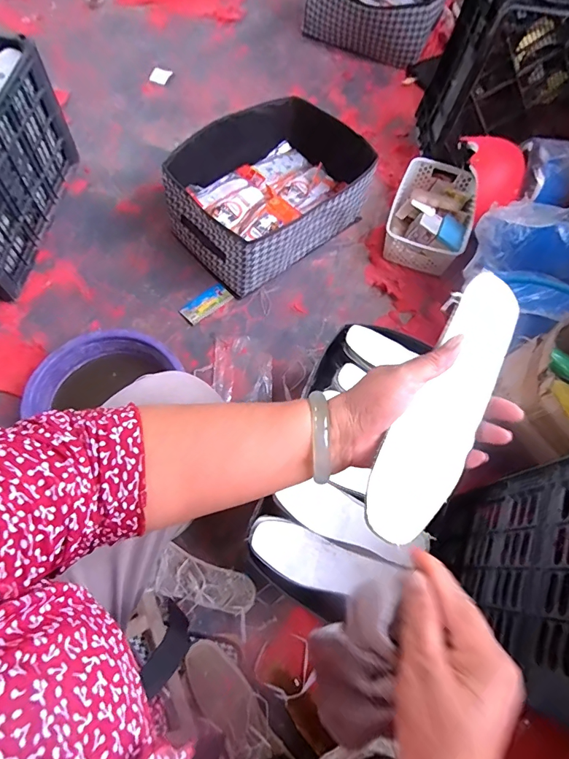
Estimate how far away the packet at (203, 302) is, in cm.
97.3
